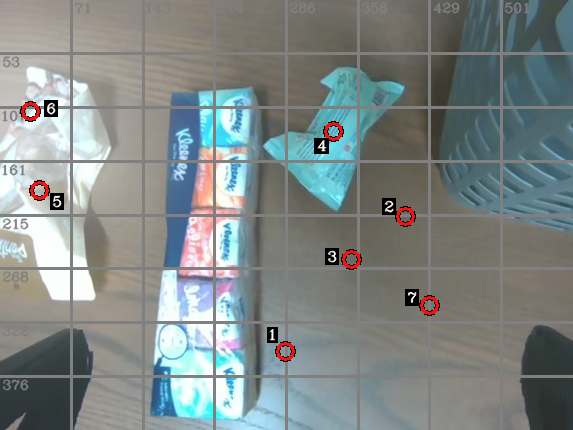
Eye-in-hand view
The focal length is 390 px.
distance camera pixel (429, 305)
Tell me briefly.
The depth is 34.3 cm.
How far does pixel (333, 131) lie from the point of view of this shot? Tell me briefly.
About 33.4 cm from the camera.
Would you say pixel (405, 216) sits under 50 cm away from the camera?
Yes
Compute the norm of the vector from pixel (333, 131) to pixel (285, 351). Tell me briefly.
Estimated: 19.7 cm.
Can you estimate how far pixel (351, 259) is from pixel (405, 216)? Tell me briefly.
I'd say 6.3 cm.
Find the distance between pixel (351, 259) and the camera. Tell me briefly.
35.4 cm or so.
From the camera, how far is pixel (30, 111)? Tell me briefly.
I'd estimate 37.8 cm.
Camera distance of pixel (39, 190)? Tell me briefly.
I'd estimate 34.5 cm.
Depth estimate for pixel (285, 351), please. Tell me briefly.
Around 34.3 cm.
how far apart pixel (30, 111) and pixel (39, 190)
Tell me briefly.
Looks like 9.3 cm.
